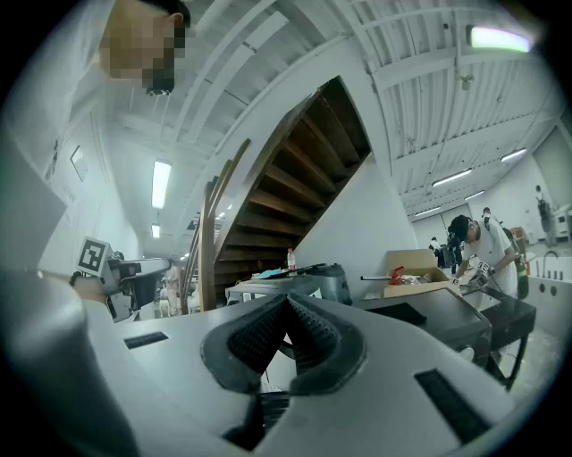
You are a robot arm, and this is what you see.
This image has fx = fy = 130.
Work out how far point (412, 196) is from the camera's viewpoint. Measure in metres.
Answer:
Around 2.82 m.
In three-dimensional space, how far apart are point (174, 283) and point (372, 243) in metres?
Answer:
Around 4.58 m.
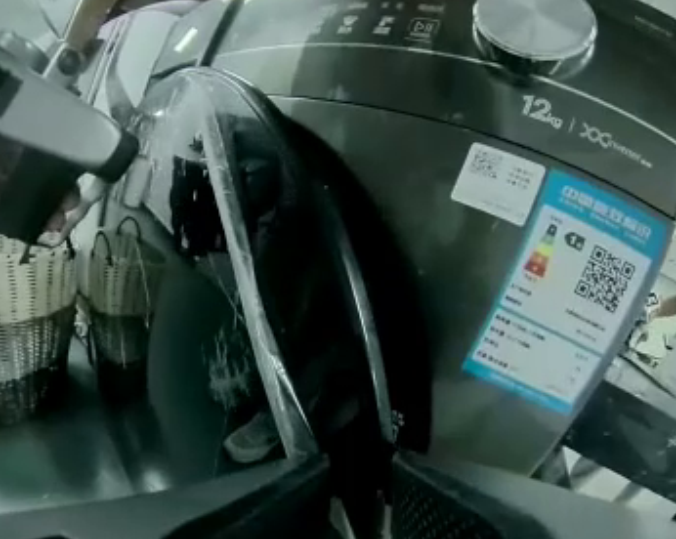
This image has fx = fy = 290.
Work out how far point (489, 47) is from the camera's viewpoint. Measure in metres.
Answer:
Around 0.13 m.
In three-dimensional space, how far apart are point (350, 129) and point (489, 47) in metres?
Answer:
Around 0.09 m.
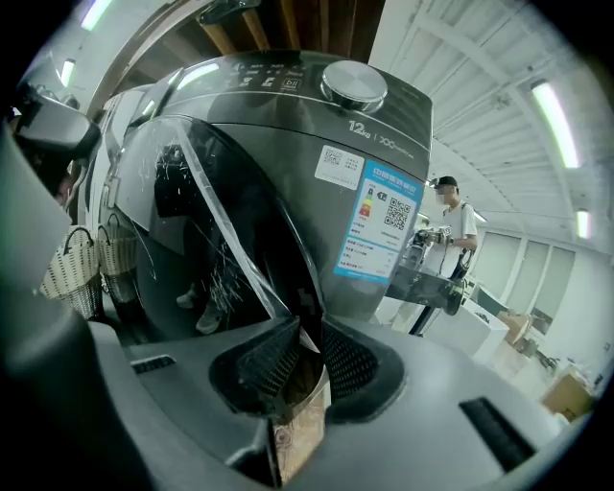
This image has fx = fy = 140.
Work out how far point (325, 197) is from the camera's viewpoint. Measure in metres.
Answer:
Around 0.12 m.
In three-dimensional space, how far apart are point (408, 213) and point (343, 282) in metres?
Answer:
Around 0.09 m.
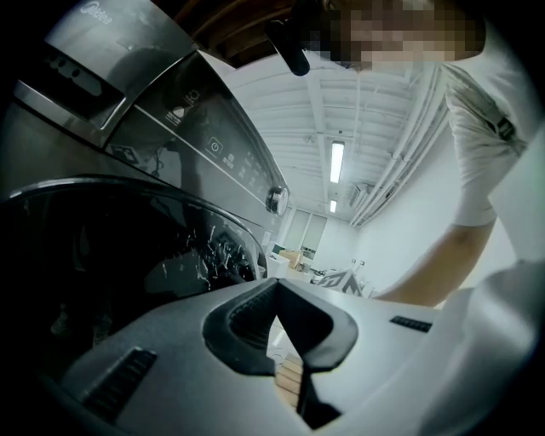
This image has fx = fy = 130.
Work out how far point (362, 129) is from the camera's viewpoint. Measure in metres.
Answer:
Around 1.50 m.
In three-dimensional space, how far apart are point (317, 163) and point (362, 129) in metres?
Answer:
Around 1.33 m.
